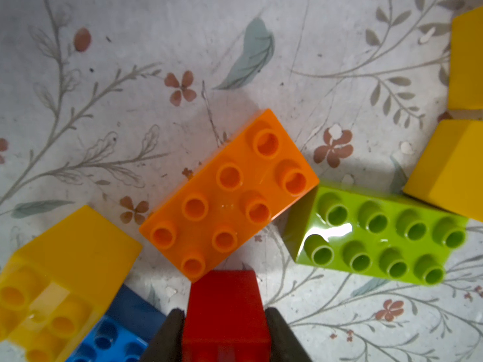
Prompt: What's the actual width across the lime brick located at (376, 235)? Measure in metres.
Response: ~0.032 m.

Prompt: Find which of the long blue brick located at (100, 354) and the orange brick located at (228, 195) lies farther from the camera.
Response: The long blue brick.

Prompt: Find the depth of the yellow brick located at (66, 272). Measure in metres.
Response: ~0.076 m.

